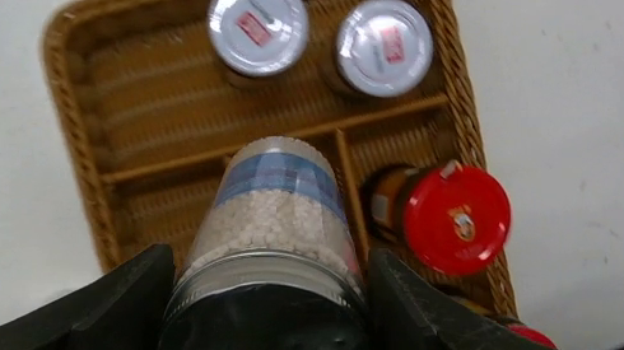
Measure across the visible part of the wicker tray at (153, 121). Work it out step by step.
Real span ≈ 29.1 cm
Opposite edges: (73, 162), (467, 71)
Span in pixels = √((467 - 73)² + (162 - 71)²) = 404 px
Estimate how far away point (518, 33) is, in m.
0.437
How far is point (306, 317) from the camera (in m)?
0.111
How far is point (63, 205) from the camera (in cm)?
40.5
